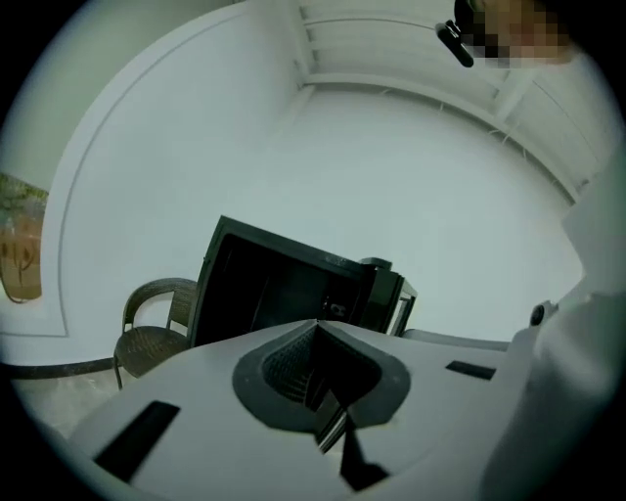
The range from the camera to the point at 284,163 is 0.973 metres.
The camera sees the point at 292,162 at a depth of 0.964 metres.
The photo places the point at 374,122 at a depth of 0.935 metres.
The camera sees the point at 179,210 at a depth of 0.648 metres.
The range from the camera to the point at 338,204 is 0.868 metres.
